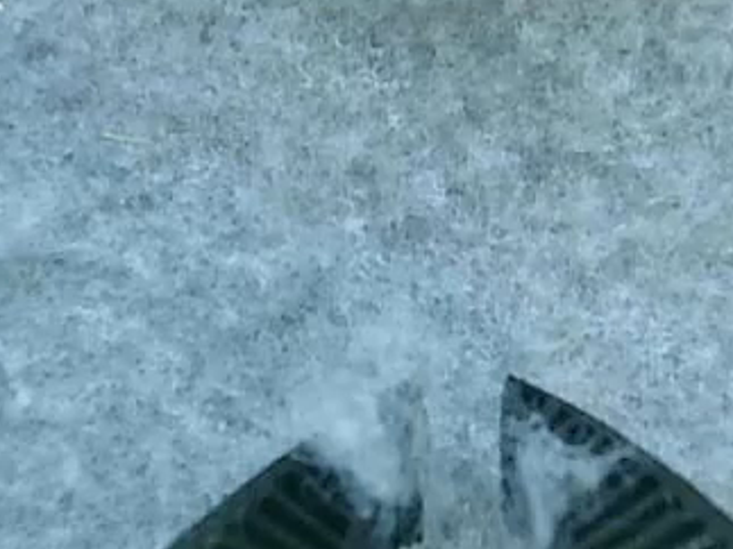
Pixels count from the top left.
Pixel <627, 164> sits 13 centimeters from the camera.
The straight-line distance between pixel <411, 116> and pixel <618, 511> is 6 centimeters.
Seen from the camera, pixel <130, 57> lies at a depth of 14 centimeters.
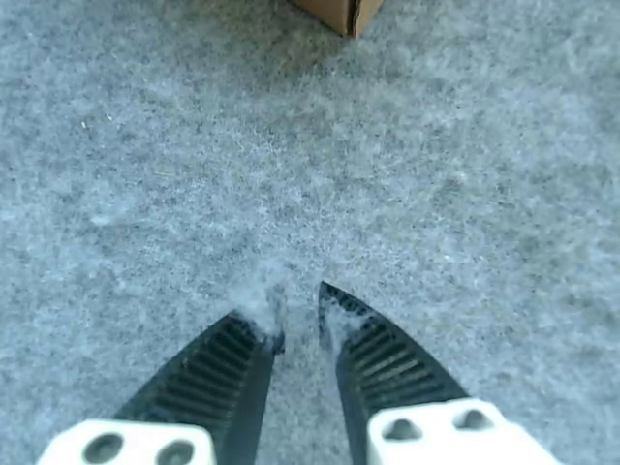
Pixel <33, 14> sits 14 centimeters from the camera.
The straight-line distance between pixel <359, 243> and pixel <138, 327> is 7 centimeters.
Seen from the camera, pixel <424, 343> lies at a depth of 13 centimeters.
